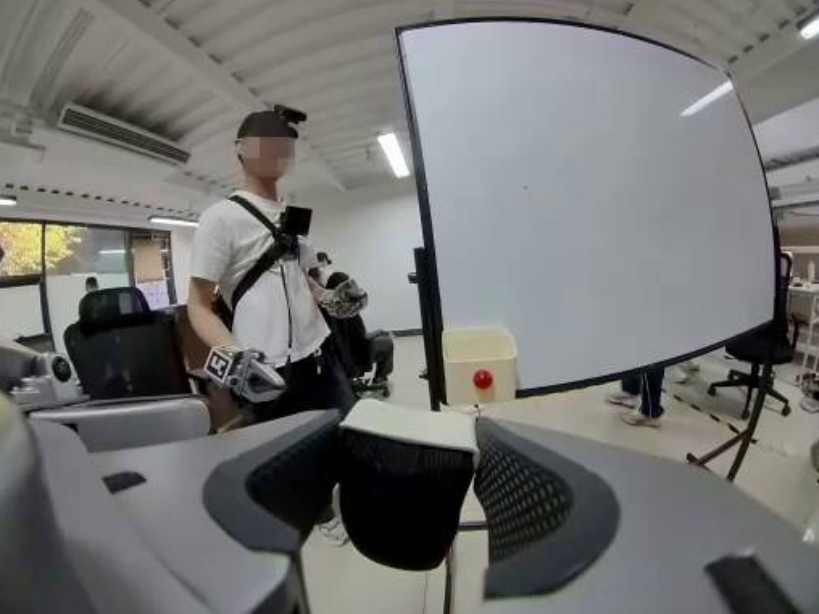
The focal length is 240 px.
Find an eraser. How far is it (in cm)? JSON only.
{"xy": [400, 503], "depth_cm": 8.4}
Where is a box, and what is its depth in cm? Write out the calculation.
Pixel: (479, 360)
Opposite edges: (443, 368), (516, 363)
Span in pixels = √((516 − 443)² + (368 − 363)²) = 73 px
Physical span ≈ 11.9 cm
Distance from the camera = focal length × physical span ÷ span in pixels = 240 × 11.9 ÷ 73 = 39.1 cm
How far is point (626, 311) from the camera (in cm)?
41.9
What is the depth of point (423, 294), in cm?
48.0
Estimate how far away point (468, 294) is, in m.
0.470
